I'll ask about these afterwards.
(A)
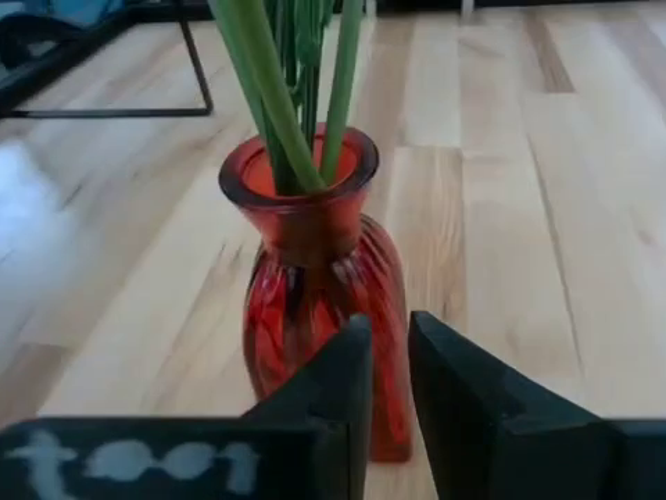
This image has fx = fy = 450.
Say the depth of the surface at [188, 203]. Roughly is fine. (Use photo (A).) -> 0.29 meters
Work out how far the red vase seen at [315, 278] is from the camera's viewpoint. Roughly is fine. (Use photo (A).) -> 0.11 meters
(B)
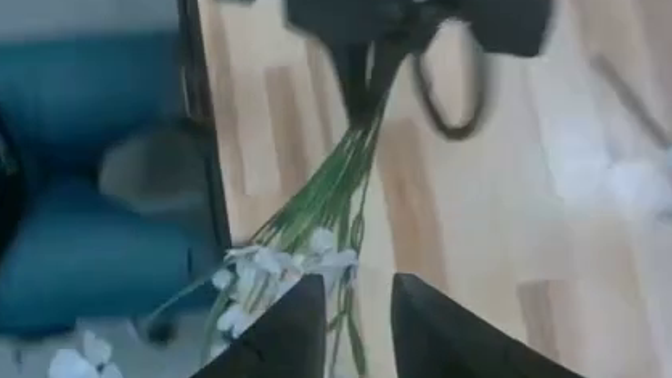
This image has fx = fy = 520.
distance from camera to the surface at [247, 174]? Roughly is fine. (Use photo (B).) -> 0.47 meters
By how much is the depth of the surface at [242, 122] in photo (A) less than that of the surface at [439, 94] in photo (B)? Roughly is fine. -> 0.09 meters
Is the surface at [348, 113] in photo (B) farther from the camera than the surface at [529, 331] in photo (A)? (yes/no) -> Yes
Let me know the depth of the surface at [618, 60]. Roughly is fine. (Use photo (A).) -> 0.37 meters
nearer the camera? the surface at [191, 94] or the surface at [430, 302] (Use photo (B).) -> The surface at [430, 302]
